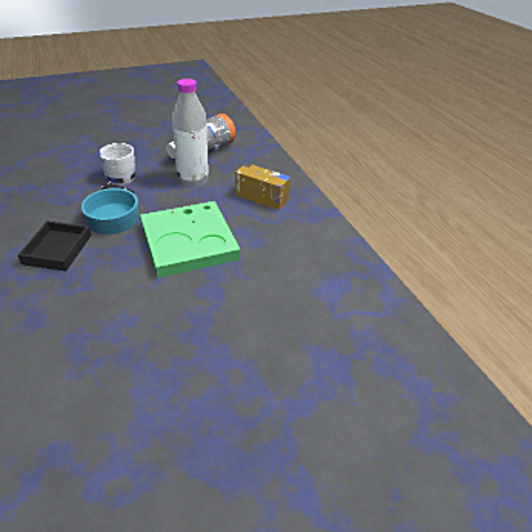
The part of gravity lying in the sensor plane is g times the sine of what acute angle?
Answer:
About 48°
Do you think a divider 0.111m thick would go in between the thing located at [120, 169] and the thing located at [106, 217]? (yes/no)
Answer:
No
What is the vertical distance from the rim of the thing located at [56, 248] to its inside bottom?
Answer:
About 0.016m
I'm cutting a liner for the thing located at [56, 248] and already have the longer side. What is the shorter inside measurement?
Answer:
About 0.064m
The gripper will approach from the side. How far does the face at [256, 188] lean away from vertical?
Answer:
About 1°
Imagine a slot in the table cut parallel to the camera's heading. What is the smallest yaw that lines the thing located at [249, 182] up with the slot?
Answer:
About 63°
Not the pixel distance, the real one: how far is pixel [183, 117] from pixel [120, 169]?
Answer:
About 0.159m
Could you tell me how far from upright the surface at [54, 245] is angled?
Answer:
About 90°
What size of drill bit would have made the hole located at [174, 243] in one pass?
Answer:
About 0.055m
